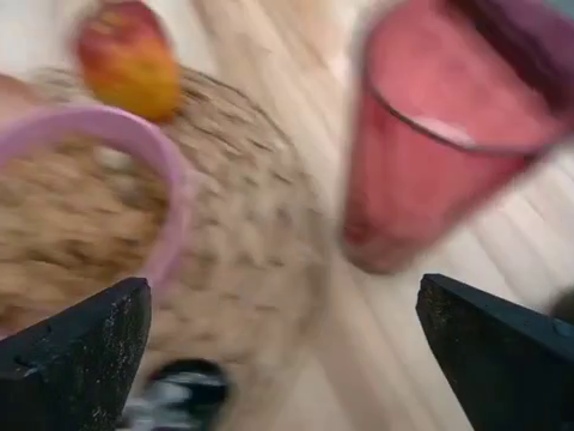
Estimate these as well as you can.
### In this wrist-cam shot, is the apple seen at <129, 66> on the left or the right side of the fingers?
left

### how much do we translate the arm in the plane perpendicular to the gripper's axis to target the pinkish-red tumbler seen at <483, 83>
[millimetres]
100 millimeters right, 52 millimeters up

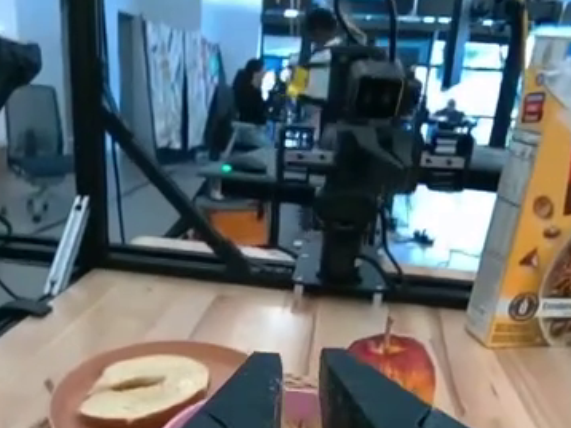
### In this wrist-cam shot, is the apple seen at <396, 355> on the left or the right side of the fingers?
right

